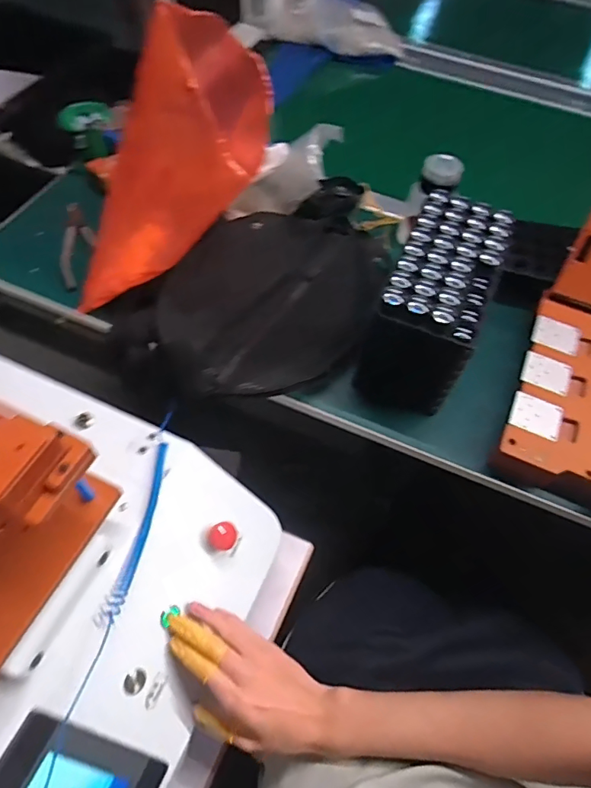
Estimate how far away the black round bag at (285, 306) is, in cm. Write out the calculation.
Endpoints: (154, 304), (376, 304)
True size ~ 26.2 cm
Apparent size = 376 - 154 = 222 px
Focal length ~ 500 px
Depth = focal length * true size / apparent size = 500 * 26.2 / 222 = 59.0 cm
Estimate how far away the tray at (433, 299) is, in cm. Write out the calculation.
Endpoints: (472, 202), (394, 409)
True size ~ 23.8 cm
Apparent size = sqrt((472 - 394)**2 + (409 - 202)**2) = 221 px
Depth = focal length * true size / apparent size = 500 * 23.8 / 221 = 53.8 cm
